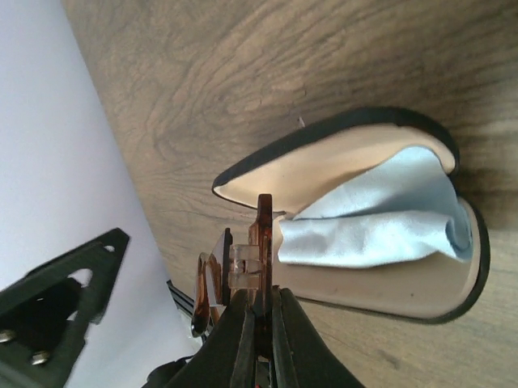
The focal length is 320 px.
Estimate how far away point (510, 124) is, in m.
0.118
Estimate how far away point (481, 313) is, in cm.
15.5
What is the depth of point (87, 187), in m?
0.634
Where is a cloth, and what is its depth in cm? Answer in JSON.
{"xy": [396, 213], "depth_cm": 13.4}
